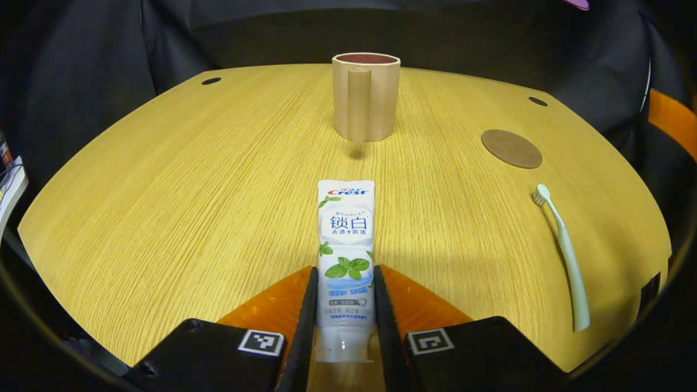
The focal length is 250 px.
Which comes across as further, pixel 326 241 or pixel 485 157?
pixel 485 157

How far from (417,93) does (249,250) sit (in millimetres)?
394

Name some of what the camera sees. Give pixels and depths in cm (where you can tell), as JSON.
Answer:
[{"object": "toothbrush", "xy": [572, 269]}, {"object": "round coaster", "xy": [511, 148], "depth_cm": 27.0}, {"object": "desktop", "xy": [181, 197], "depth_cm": 19.3}, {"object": "cup", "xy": [365, 96], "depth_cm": 20.5}, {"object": "toothpaste", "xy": [345, 251], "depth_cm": 12.9}]

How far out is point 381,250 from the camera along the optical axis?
0.169m

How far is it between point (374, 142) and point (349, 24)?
0.388m

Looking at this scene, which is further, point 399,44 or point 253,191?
point 399,44

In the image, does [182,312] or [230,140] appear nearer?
[182,312]

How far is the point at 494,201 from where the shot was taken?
0.664ft

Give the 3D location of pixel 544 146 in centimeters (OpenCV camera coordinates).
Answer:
(31.2, -7.7, 28.2)

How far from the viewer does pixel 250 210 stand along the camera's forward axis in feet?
0.624

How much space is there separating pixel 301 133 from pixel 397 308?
243 mm

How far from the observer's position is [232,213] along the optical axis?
0.186 meters

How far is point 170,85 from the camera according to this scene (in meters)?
0.554

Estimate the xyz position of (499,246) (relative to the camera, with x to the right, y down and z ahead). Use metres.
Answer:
(0.122, 0.050, 0.166)

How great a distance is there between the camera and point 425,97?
0.373 metres

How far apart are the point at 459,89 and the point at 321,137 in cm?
34.0

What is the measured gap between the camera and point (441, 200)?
205 millimetres

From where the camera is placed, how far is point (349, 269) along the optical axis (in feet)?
0.406
